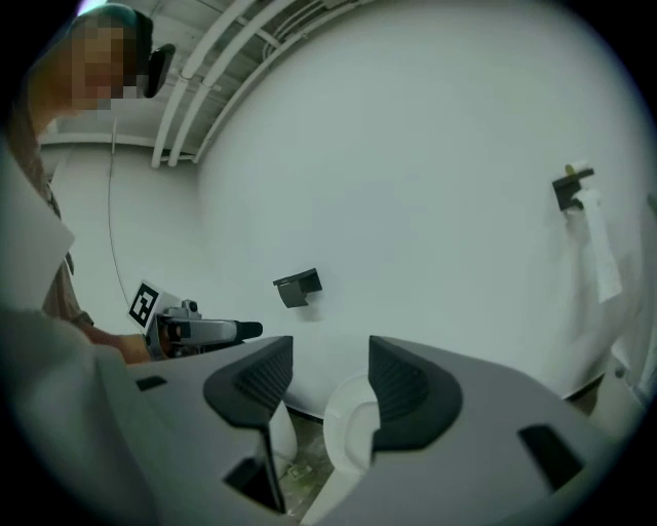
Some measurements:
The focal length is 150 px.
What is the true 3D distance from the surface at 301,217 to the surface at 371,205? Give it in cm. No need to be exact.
About 30 centimetres.
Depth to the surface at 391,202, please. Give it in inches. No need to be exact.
18 inches from the camera.
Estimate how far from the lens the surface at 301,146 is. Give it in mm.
About 599 millimetres.
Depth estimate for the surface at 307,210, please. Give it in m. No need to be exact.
The camera is 0.63 metres from the surface at 307,210.
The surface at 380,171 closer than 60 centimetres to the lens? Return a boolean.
true
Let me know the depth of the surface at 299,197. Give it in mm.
I'd say 641 millimetres.
